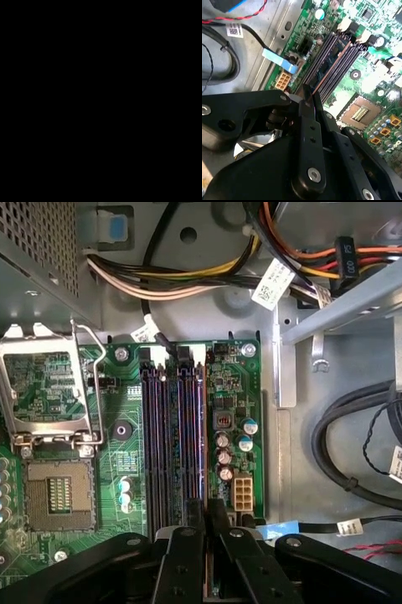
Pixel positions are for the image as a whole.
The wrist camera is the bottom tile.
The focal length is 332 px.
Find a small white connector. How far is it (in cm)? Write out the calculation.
Position in the image: (241, 496)
Edges: (242, 472), (242, 512)
Size in pixels = 512 - 472 = 40 px
Real size: about 2.1 cm
Depth = focal length * real size / size in pixels = 332 * 2.1 / 40 = 17.4 cm
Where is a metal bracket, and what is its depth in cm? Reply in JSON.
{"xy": [357, 295], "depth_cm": 10.4}
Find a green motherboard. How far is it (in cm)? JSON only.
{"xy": [115, 478], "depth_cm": 19.2}
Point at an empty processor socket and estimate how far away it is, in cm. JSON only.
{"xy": [61, 491], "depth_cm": 19.1}
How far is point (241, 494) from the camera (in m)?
0.181
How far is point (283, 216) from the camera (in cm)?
14.4
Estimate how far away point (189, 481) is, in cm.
18.6
